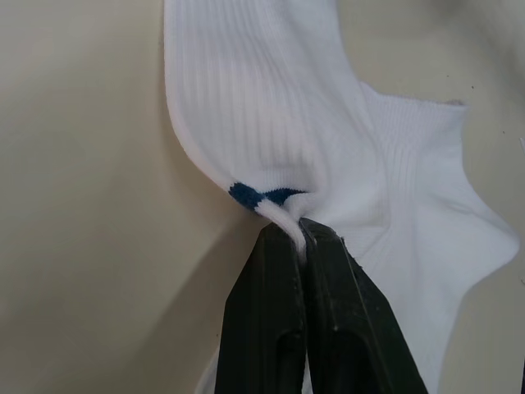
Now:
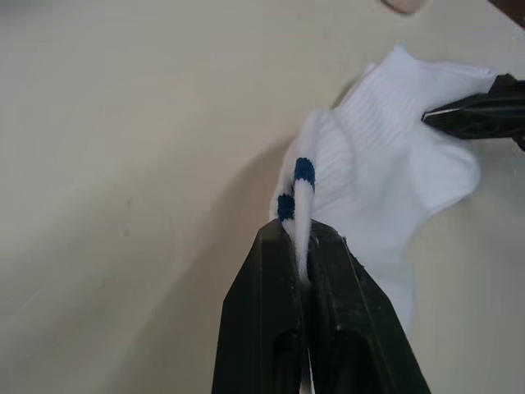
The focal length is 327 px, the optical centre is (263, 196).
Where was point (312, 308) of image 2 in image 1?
on the gripper
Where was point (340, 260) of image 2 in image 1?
on the gripper
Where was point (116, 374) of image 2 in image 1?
out of view
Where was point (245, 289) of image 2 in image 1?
on the gripper
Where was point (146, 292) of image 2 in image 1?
out of view
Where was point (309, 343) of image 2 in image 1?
on the gripper
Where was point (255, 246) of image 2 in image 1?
on the gripper
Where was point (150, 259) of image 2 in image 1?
out of view
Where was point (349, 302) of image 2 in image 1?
on the gripper
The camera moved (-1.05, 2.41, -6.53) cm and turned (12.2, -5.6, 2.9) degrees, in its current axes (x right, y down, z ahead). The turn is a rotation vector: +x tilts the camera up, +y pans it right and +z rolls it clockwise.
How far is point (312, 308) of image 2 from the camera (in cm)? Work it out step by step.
Same point in image 1: it moves with the camera, so can't triangulate
Estimated depth ≈ 6.7 cm
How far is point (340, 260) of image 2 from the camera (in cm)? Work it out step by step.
Same point in image 1: it moves with the camera, so can't triangulate
Estimated depth ≈ 7.0 cm
